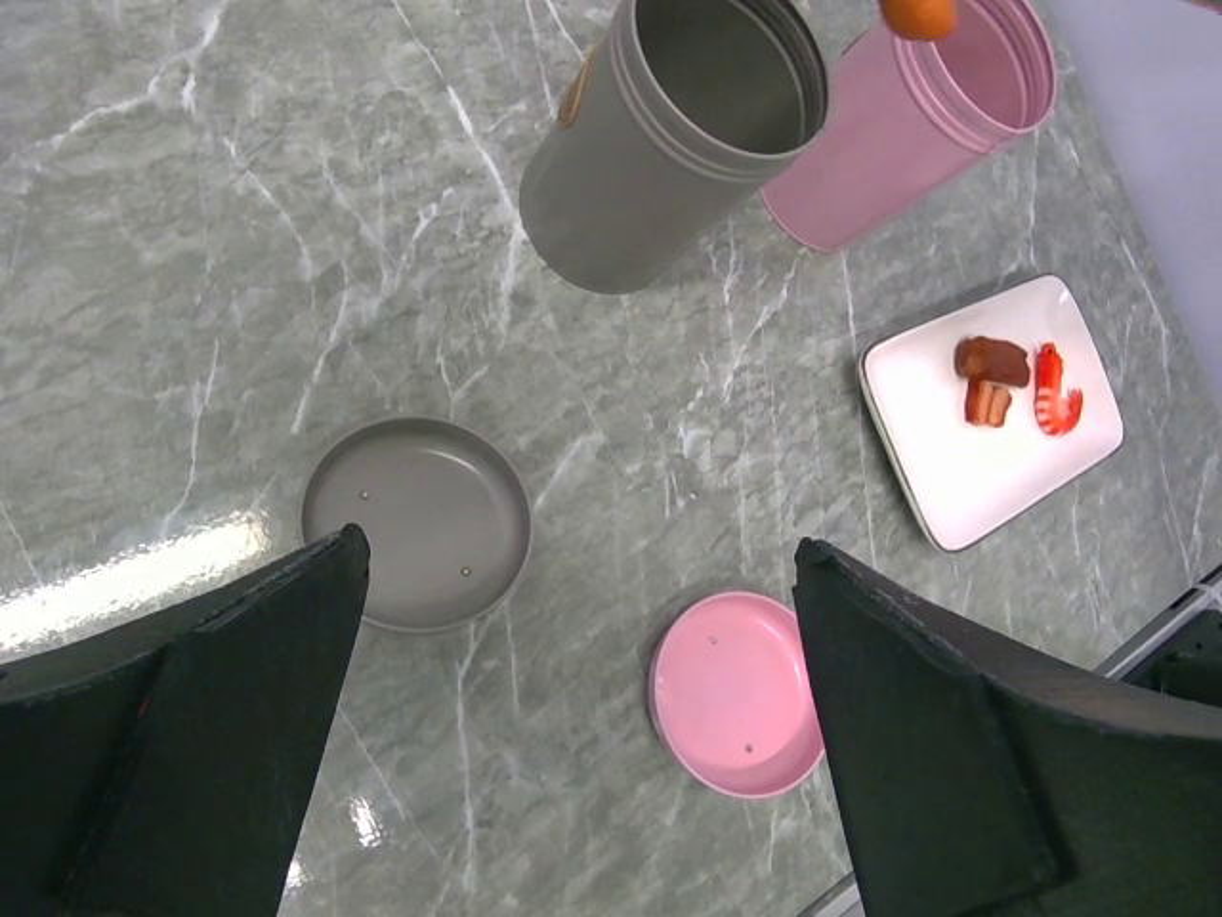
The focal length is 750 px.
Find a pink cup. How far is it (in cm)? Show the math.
Position in the image: (923, 109)
Endpoints: (858, 41), (944, 180)
Apparent size = sqrt((944 - 858)^2 + (180 - 41)^2) = 163 px
True size: about 9.7 cm
Depth = focal length * true size / apparent size = 750 * 9.7 / 163 = 44.6 cm
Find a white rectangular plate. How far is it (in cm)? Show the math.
Position in the image: (969, 478)
Endpoints: (955, 313), (1034, 501)
Apparent size = sqrt((1034 - 955)^2 + (501 - 313)^2) = 204 px
True size: about 15.1 cm
Depth = focal length * true size / apparent size = 750 * 15.1 / 204 = 55.5 cm
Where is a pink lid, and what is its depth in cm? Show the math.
Position in the image: (732, 707)
Endpoints: (709, 599), (752, 796)
Apparent size = sqrt((752 - 709)^2 + (796 - 599)^2) = 202 px
True size: about 11.0 cm
Depth = focal length * true size / apparent size = 750 * 11.0 / 202 = 40.8 cm
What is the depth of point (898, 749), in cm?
9.6
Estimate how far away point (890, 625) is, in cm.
9.8
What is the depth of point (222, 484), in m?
0.357
